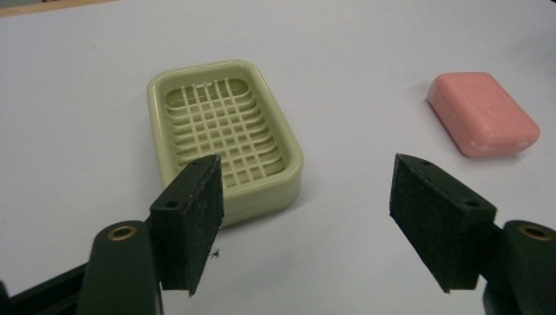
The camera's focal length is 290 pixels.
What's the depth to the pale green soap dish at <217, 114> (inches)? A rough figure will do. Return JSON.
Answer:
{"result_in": 9}
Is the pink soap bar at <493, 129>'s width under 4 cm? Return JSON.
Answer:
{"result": false}
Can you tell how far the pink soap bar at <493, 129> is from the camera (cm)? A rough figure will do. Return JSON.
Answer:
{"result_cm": 21}
